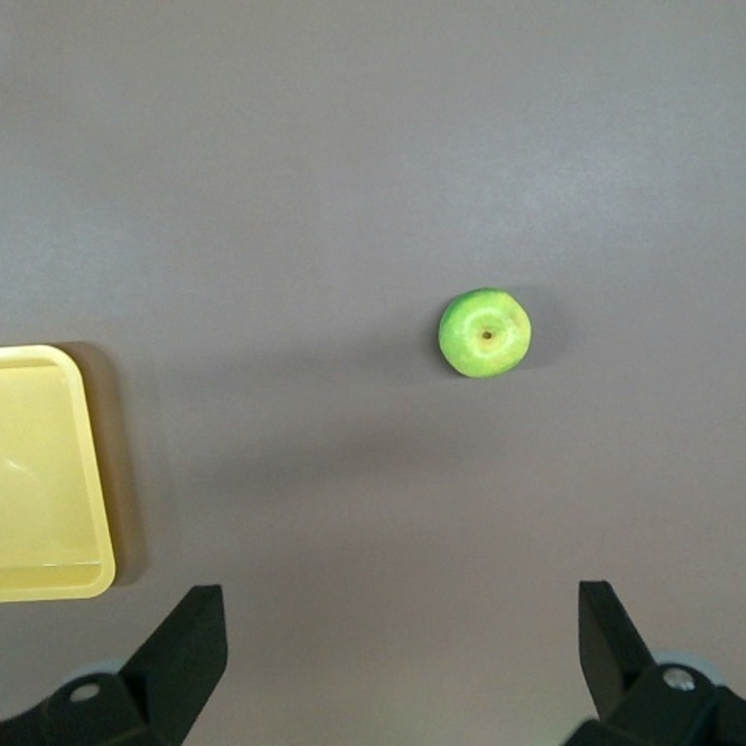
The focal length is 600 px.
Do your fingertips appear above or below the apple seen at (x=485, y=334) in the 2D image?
below
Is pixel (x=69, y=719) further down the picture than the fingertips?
yes
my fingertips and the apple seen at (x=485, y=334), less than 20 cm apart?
no
